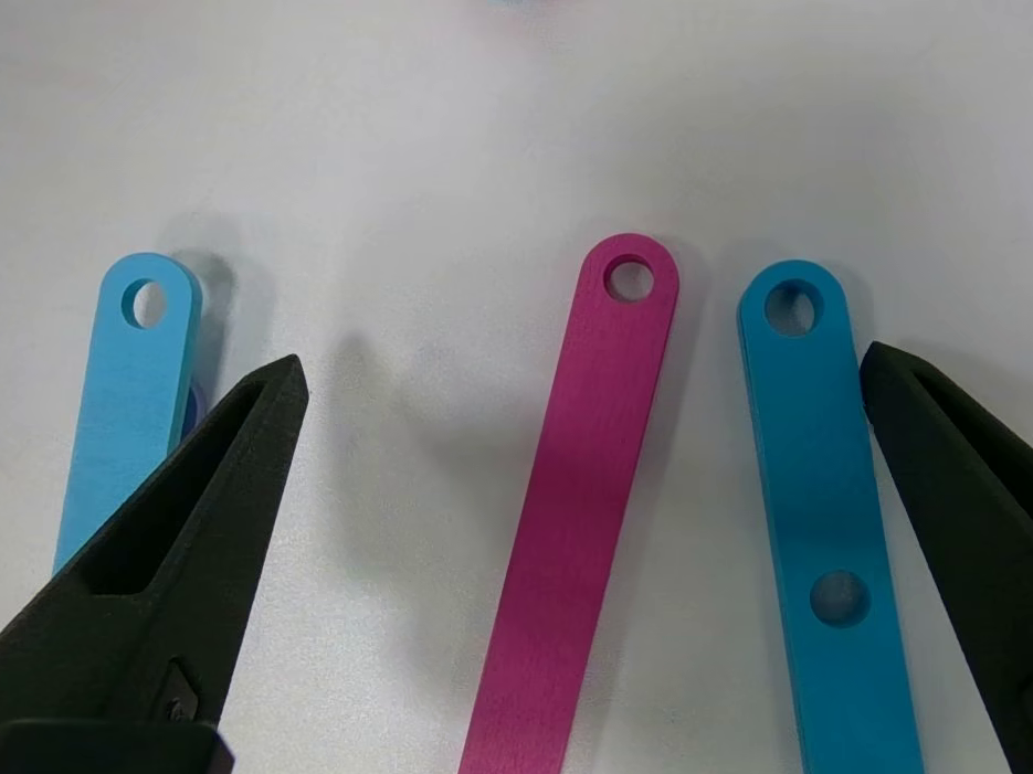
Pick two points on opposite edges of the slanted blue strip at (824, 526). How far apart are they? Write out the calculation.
Real span: about 1.9 cm
Opposite edges: (770, 535), (880, 518)
Span in the image = sqrt((880 - 770)^2 + (535 - 518)^2) = 111 px
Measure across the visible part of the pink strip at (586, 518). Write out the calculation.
Real span: about 1.8 cm
Opposite edges: (524, 503), (621, 527)
Span in the image = sqrt((621 - 524)^2 + (527 - 503)^2) = 100 px
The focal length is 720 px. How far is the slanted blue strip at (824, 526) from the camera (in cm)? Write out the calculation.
Distance from the camera = focal length * real span / span in the image = 720 * 1.9 / 111 = 12.3 cm
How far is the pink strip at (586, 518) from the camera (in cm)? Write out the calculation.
Distance from the camera = focal length * real span / span in the image = 720 * 1.8 / 100 = 13.0 cm
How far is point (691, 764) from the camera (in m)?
0.131
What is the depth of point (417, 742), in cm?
13.8
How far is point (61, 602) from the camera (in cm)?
7.6
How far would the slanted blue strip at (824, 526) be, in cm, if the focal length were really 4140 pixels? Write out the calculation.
Distance from the camera = focal length * real span / span in the image = 4140 * 1.9 / 111 = 70.9 cm
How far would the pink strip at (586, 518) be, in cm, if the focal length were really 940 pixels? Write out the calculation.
Distance from the camera = focal length * real span / span in the image = 940 * 1.8 / 100 = 16.9 cm
